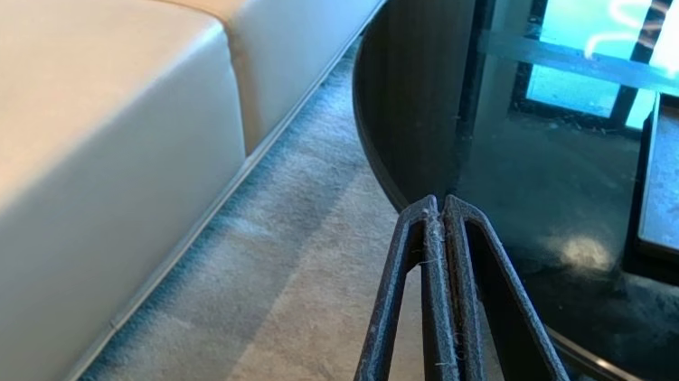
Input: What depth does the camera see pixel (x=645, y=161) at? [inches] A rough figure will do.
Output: 22
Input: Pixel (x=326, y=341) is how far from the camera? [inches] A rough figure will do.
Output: 37
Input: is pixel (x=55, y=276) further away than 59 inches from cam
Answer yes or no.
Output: no
